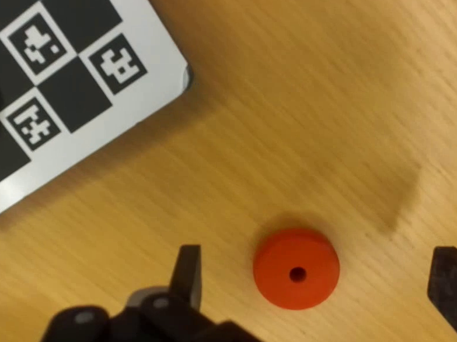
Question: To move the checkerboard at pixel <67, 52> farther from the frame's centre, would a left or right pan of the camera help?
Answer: Right

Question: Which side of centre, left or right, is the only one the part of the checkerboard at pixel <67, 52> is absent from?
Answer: Right

